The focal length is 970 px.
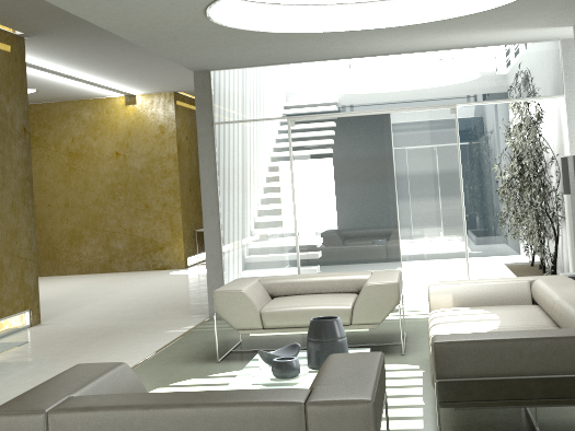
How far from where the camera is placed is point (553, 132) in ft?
36.5

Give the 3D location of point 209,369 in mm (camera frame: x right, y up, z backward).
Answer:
(-601, -1179, -7561)

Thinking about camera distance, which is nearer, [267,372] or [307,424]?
[307,424]

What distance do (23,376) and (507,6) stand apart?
4883mm

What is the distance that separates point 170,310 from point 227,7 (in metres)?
4.89

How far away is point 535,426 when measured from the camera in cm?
524

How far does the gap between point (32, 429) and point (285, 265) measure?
6872 millimetres

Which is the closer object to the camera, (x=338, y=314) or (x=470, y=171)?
(x=338, y=314)

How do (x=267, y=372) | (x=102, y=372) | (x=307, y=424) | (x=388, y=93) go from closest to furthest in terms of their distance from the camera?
1. (x=307, y=424)
2. (x=102, y=372)
3. (x=267, y=372)
4. (x=388, y=93)

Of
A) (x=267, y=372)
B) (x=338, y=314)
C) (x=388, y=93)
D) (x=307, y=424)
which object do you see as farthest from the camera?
(x=388, y=93)

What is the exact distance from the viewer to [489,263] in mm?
15092

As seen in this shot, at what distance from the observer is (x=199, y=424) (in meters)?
3.60

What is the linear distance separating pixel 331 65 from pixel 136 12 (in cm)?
374

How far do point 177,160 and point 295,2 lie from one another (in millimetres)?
9887

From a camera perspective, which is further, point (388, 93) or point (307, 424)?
point (388, 93)

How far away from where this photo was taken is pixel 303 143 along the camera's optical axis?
1038 cm

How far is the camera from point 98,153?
18.1 metres

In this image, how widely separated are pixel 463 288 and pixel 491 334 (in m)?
2.38

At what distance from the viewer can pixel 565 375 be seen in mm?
4599

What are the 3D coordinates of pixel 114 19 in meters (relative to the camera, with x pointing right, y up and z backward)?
(-1.30, 1.47, -7.15)

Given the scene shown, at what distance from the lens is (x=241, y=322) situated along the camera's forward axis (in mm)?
7766

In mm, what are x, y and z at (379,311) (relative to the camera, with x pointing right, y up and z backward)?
(710, -737, -7620)

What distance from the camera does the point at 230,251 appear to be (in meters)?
10.6
